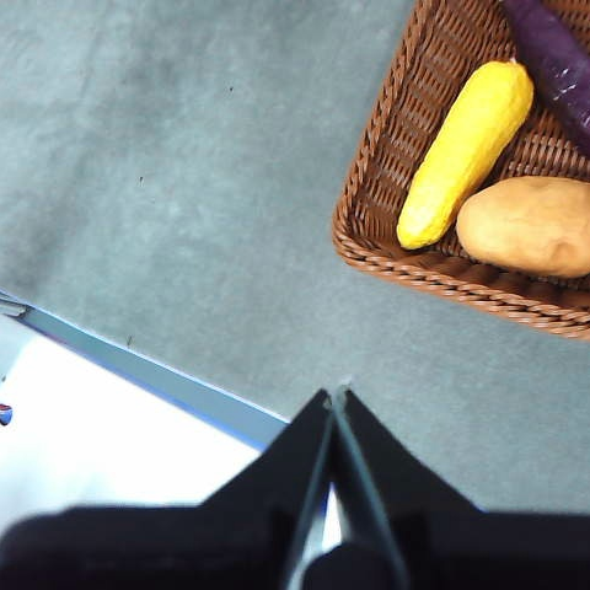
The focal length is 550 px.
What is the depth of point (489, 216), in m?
0.32
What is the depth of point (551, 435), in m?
0.34
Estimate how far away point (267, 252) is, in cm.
45.5
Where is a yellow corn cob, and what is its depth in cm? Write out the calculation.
Pixel: (492, 107)
Endpoints: (401, 242), (519, 65)
Span in the image = √((519 − 401)² + (242 − 65)²) = 213 px
True span ≈ 13.0 cm
Distance from the camera = focal length × true span / span in the image = 550 × 13.0 / 213 = 33.6 cm
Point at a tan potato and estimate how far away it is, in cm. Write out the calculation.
Pixel: (546, 226)
Endpoints: (538, 273), (549, 178)
Span in the image = √((549 − 538)² + (273 − 178)²) = 96 px
True span ≈ 5.3 cm
Distance from the camera = focal length × true span / span in the image = 550 × 5.3 / 96 = 30.4 cm
